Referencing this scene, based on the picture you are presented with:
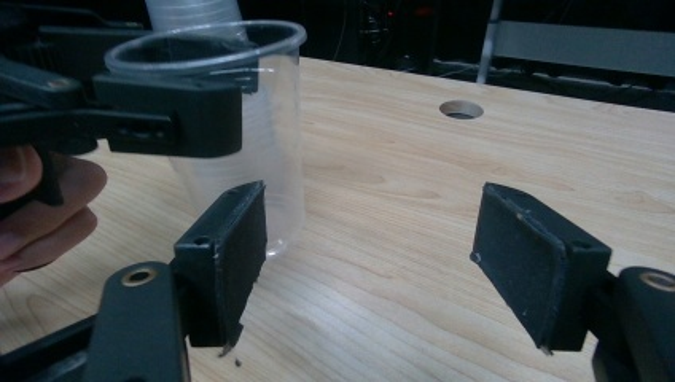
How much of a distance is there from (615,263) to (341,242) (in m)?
0.183

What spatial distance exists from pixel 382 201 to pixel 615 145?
24.1 cm

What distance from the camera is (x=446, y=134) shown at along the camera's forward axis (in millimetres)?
364

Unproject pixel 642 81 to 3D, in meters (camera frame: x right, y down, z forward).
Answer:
(1.463, -0.525, 1.640)

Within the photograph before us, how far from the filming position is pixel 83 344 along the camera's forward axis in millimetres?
64

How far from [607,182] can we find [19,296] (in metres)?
0.452

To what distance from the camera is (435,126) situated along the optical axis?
1.237ft

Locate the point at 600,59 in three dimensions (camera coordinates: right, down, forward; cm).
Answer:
(104.0, -51.9, 134.5)

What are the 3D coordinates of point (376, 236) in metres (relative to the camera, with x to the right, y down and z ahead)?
(0.030, 0.033, 0.257)

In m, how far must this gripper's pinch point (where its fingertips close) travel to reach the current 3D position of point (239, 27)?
0.114

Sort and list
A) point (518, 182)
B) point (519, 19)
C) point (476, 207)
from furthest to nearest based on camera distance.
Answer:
1. point (519, 19)
2. point (518, 182)
3. point (476, 207)

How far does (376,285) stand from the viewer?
223mm

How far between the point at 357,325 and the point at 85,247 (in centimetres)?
21.7

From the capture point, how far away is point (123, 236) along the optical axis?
0.272 metres

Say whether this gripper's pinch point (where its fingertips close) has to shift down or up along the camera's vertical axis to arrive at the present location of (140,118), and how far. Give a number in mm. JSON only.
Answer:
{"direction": "up", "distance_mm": 29}

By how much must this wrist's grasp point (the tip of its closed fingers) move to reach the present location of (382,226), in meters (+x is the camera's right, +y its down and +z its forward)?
(0.027, 0.019, 0.152)

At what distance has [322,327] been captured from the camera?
20.3 cm

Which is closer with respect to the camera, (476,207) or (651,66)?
(476,207)

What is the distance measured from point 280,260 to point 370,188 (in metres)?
0.102

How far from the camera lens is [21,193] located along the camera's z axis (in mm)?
112

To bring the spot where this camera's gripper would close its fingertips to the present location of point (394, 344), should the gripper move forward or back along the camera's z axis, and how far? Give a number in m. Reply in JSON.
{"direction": "forward", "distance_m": 0.081}

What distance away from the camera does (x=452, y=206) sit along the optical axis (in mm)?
278

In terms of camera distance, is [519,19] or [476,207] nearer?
[476,207]

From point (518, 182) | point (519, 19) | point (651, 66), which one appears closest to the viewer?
point (518, 182)

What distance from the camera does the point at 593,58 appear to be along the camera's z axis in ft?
4.434

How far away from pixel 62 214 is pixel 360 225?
0.182 metres

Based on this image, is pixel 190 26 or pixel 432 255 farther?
pixel 432 255
